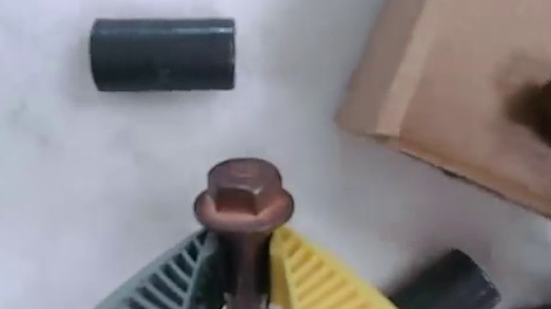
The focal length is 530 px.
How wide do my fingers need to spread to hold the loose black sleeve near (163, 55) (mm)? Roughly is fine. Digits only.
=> 18
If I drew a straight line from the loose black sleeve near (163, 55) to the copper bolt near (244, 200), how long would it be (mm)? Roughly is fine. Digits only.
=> 43
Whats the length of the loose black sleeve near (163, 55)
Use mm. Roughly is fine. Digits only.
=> 35
